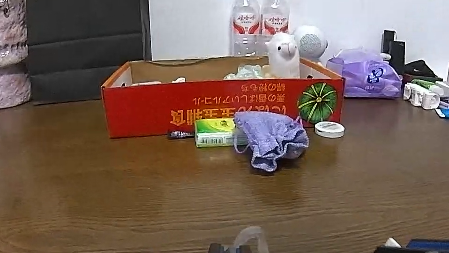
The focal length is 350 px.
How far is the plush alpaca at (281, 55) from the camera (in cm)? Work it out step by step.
True span ≈ 5.0 cm
Opposite edges: (267, 56), (298, 54)
Span in pixels = √((298 − 267)² + (56 − 54)²) = 31 px
Depth = focal length × true span / span in pixels = 350 × 5.0 / 31 = 56.5 cm
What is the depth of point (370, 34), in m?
0.77
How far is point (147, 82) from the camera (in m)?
0.63
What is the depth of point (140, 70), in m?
0.62
